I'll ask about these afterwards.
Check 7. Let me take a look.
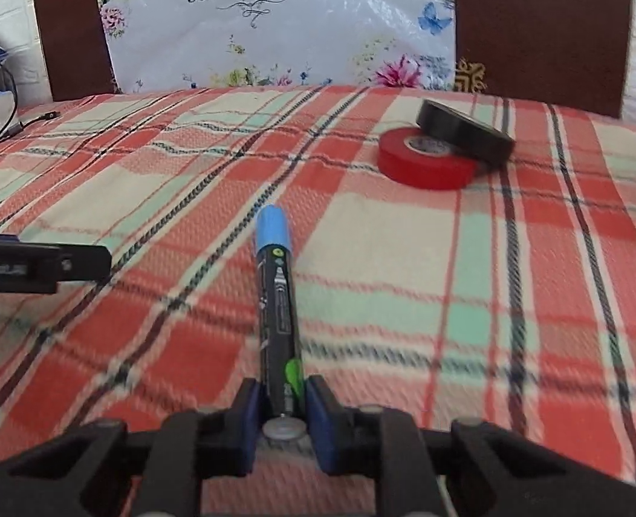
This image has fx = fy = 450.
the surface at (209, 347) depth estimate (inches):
7.0
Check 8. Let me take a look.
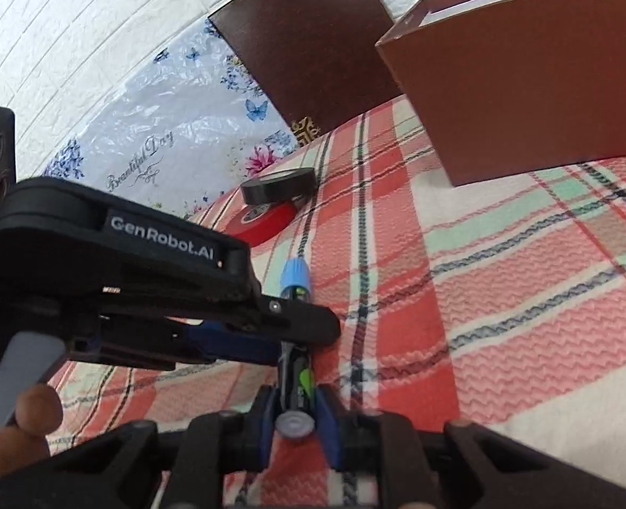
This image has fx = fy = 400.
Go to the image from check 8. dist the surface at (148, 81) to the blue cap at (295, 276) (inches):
18.3
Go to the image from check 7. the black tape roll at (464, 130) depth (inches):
11.1
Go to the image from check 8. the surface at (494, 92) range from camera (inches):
7.4
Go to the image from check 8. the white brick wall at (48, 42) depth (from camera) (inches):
19.8
